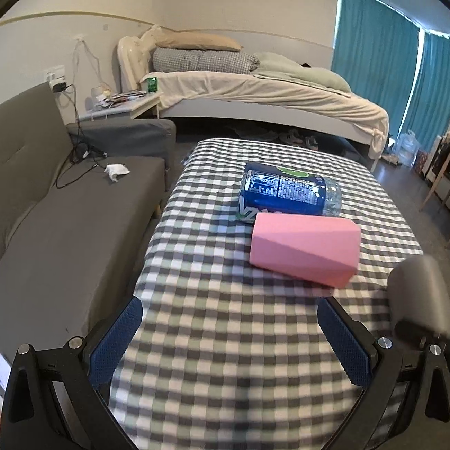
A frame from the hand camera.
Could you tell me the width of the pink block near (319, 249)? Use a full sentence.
The pink block near (319, 249) measures 57 mm across.

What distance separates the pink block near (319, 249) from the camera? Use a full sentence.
The distance between the lens and the pink block near (319, 249) is 167 mm.

